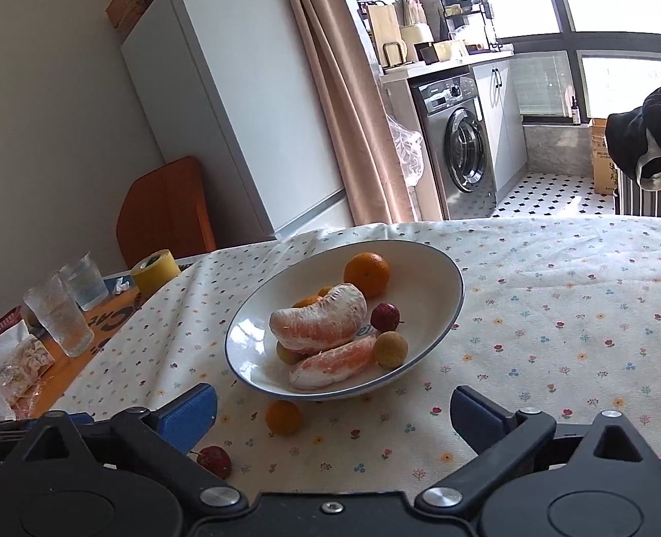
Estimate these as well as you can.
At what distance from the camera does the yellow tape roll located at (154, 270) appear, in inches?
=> 22 in
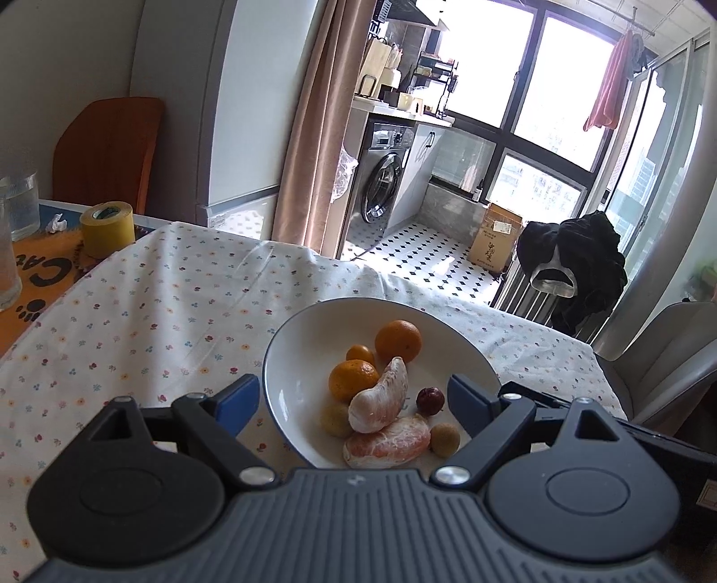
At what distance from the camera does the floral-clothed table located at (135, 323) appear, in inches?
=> 11 in
